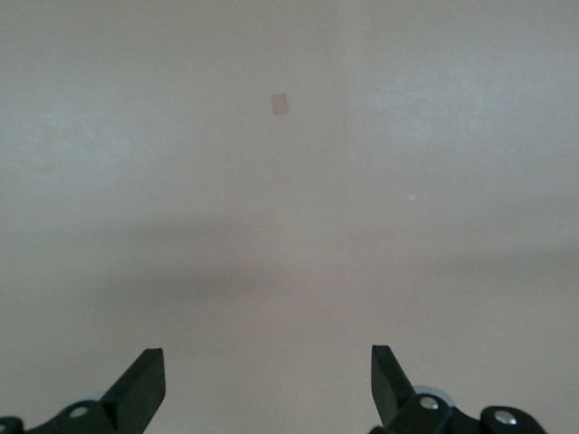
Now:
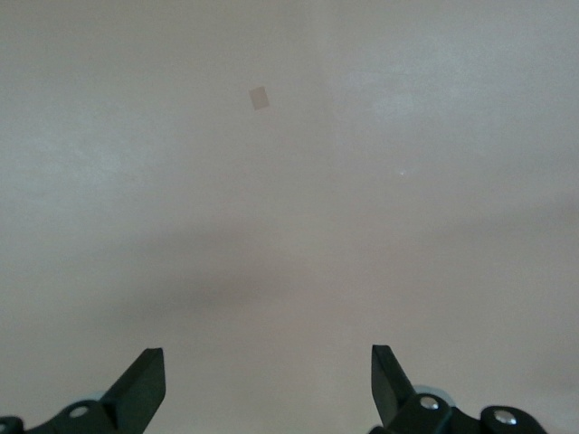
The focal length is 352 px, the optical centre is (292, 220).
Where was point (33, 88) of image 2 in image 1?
[54, 62]
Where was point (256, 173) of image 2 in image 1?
[266, 178]
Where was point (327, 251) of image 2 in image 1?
[327, 266]
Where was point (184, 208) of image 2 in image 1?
[188, 203]
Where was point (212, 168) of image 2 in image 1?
[222, 167]
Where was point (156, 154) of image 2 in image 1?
[169, 145]
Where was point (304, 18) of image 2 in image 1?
[335, 32]
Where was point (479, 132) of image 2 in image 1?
[492, 168]
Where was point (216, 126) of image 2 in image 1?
[233, 126]
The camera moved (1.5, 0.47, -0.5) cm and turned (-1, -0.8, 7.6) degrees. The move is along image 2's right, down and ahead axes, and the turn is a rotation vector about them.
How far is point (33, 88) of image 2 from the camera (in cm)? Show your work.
Same point in image 1: (54, 62)
Lens distortion: small
Without the rotation = (54, 62) rotated by (1, 0.8, -7.6) degrees = (40, 89)
Shift in x = 40 - 33 = 7 px, too small to triangulate
Depth by eye ~ 52.7 cm
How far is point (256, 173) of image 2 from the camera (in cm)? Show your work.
Same point in image 1: (266, 178)
Lens distortion: small
Without the rotation = (266, 178) rotated by (1, 0.8, -7.6) degrees = (265, 175)
Shift in x = 265 - 256 = 9 px, too small to triangulate
Depth by eye ~ 54.5 cm
